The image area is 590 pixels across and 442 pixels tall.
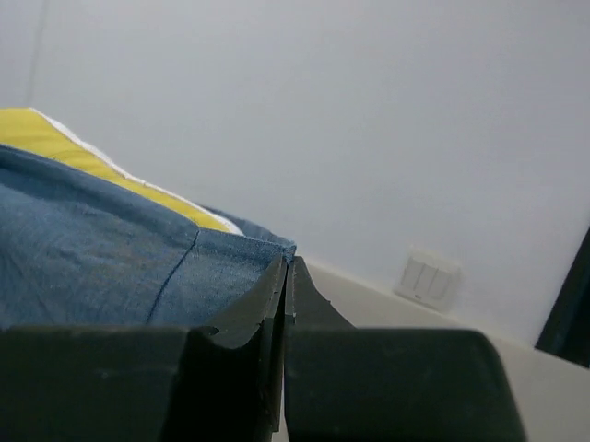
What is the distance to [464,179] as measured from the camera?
59.2 cm

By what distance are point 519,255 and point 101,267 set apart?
613mm

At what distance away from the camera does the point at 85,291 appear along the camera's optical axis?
0.156 metres

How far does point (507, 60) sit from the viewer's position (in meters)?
0.561

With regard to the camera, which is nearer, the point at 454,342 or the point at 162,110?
the point at 454,342

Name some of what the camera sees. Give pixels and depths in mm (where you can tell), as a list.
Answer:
- wall switch [423,275]: 621 mm
- pillow [38,133]
- pillowcase [92,248]: 169 mm

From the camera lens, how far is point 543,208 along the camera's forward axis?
569 mm

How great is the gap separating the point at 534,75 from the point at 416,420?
0.675 metres

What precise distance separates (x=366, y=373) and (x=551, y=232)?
665mm

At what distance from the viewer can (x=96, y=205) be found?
18.6cm

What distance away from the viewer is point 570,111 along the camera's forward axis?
54.9 centimetres

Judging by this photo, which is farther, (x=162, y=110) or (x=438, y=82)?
(x=162, y=110)

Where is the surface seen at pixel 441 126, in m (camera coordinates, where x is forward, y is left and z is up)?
(0.593, -0.227, 0.151)

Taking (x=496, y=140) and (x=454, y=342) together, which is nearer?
(x=454, y=342)

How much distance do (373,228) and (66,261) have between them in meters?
0.523

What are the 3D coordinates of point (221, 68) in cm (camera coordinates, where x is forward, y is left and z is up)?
(66.8, 15.1, 27.8)

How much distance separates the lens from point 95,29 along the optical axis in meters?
0.720

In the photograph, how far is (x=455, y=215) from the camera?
0.601m
